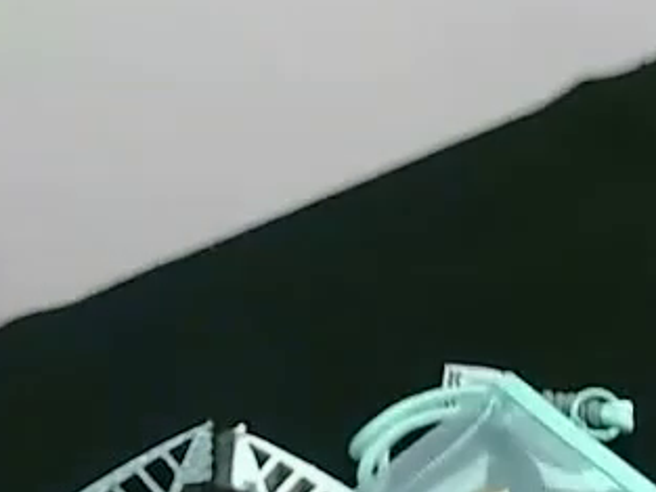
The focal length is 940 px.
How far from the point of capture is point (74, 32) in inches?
21.77

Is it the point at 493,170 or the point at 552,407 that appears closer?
the point at 552,407

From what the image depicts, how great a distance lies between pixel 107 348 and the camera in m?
0.545

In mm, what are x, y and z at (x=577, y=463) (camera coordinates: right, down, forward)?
(103, 90, 390)

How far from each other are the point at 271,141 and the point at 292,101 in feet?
0.096

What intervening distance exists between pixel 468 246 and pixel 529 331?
0.081 metres

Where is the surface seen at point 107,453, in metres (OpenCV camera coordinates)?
(-0.112, 0.106, 0.475)

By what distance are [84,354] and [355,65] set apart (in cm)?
25.3

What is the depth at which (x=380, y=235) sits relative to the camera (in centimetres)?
55.8

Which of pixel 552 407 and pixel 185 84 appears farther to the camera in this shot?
pixel 185 84

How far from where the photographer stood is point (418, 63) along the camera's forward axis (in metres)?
0.642

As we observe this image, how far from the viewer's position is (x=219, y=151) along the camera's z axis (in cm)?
62.2

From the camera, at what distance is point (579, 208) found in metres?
0.524

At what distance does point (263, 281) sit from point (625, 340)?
0.212 m

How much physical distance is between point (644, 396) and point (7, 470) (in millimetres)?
317

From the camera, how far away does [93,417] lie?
49.9 centimetres

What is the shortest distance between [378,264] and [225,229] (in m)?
0.153

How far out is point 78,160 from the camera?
23.28 inches

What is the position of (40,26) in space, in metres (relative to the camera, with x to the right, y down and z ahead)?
(-0.163, -0.124, 0.545)

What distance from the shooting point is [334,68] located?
62.2cm

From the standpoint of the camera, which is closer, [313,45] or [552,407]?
[552,407]
